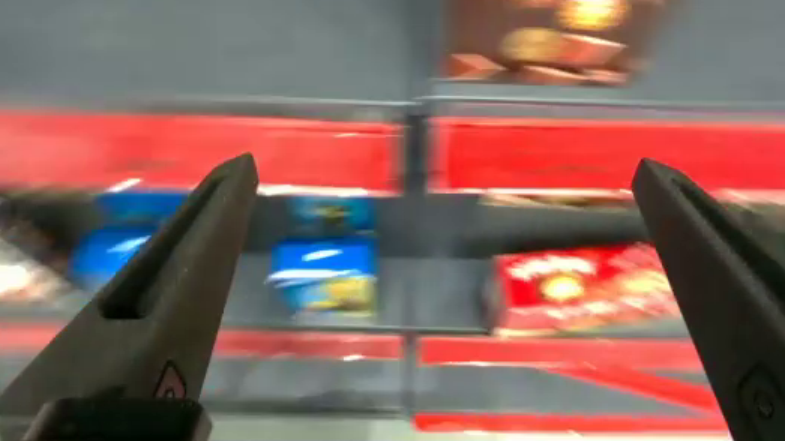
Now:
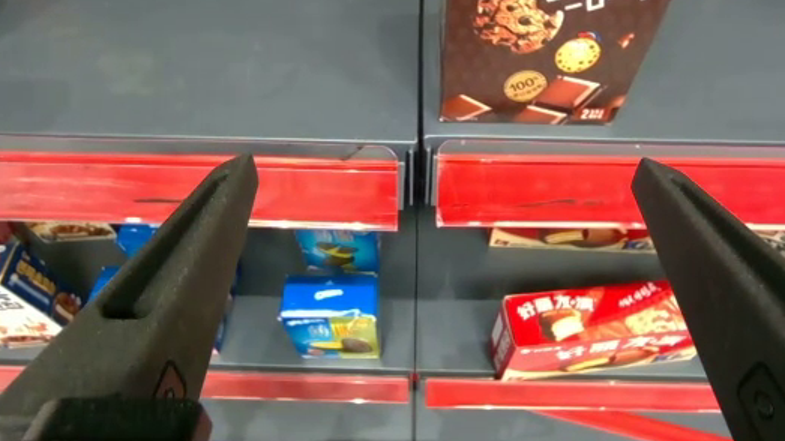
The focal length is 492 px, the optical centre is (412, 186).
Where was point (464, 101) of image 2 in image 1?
[469, 57]
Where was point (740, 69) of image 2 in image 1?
[760, 28]
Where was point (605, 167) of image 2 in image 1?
[613, 132]
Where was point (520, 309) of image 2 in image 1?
[513, 271]
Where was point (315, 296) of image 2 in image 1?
[310, 256]
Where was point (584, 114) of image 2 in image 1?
[595, 75]
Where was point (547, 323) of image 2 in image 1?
[541, 285]
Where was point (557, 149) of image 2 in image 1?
[564, 112]
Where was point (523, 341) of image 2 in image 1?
[515, 302]
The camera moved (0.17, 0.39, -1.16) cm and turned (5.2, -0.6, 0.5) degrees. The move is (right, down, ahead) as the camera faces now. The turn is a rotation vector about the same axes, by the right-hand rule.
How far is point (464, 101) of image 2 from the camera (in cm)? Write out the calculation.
In image 1: (469, 57)
Lens distortion: small
Without the rotation = (469, 57) rotated by (-5.2, 0.6, -0.5) degrees = (472, 103)
Parallax in x = 472 - 464 = 8 px, too small to triangulate
Depth ≈ 24.3 cm
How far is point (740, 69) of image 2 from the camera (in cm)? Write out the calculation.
In image 1: (760, 28)
Lens distortion: small
Without the rotation = (760, 28) rotated by (-5.2, 0.6, -0.5) degrees = (758, 72)
Parallax in x = 758 - 740 = 18 px
Pixels from centre = 758 - 412 = 346 px
Depth = (focal length * move right - pixels from centre * move ahead) / parallax = (492 * 0.17 - 346 * (-1.16)) / 18 = (83.64 - (-401.36)) / 18 = 485 / 18 = 26.9 cm
